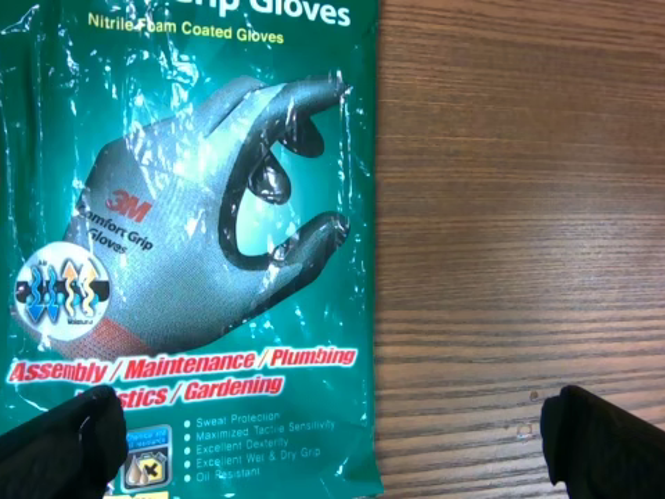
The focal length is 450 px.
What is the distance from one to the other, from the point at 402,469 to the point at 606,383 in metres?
0.109

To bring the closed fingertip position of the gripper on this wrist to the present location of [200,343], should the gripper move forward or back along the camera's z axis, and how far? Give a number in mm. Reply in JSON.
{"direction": "forward", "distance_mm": 61}

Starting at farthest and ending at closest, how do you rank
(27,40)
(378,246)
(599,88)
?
(599,88) → (378,246) → (27,40)

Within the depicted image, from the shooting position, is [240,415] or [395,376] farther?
[395,376]

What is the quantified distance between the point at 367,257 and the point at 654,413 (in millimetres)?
174

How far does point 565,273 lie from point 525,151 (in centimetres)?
6.0

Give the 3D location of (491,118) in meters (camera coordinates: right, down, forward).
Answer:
(0.071, -0.059, 0.199)

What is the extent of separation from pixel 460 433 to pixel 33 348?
168 mm

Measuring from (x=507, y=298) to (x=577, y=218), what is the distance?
0.172 ft

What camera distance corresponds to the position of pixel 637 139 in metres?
0.217

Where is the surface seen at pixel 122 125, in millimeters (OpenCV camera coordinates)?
(-70, -41, 150)

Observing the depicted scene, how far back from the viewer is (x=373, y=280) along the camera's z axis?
0.180 metres

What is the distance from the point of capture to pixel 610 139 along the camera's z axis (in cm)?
21.3

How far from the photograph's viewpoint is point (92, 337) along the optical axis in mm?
147

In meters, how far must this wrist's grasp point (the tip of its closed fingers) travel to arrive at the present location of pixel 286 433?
0.077

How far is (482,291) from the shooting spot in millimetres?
199

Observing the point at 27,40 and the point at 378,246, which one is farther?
the point at 378,246

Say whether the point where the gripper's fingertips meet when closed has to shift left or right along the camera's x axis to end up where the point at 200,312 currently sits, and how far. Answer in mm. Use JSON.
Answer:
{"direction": "left", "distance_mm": 46}

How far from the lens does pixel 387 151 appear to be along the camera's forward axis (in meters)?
0.189

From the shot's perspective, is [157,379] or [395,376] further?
[395,376]

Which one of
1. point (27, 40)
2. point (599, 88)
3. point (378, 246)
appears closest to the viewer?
point (27, 40)

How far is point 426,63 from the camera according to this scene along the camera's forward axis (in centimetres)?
19.3

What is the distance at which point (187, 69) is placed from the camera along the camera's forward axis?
15.3cm

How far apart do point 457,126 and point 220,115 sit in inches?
4.01

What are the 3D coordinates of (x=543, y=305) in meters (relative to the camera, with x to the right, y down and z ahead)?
(0.098, 0.026, 0.205)

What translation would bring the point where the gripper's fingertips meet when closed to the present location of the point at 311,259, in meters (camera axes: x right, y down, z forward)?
(-0.009, -0.030, 0.071)

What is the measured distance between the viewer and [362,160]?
173 millimetres
